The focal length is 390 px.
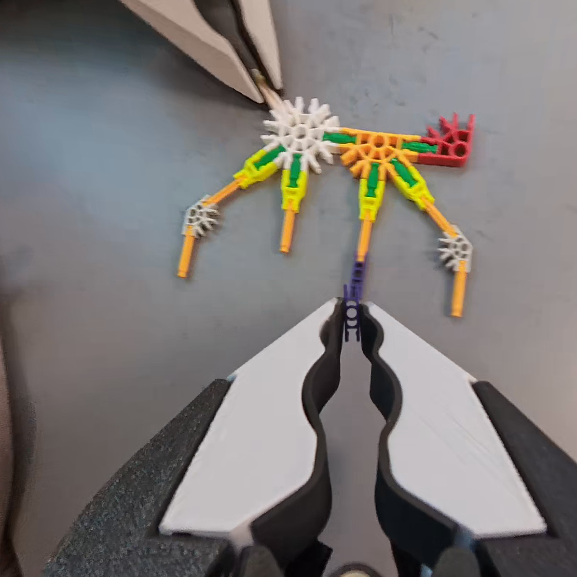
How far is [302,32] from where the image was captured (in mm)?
225

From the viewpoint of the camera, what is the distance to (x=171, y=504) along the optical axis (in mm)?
67

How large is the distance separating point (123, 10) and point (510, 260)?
0.793ft

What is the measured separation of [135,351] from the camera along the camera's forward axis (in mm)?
198

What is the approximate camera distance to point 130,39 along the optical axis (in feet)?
0.810

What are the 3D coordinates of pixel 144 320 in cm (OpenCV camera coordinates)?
(-6.5, 2.0, 20.2)

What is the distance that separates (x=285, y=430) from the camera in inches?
3.13

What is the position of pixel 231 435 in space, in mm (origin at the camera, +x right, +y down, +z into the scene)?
(-11, 32, 80)

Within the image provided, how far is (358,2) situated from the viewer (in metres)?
0.223

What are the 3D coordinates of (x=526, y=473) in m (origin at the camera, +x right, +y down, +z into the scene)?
(0.045, 0.035, 0.061)

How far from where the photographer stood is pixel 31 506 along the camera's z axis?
7.42 inches

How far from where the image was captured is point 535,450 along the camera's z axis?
0.066 metres

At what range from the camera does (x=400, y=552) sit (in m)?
0.144
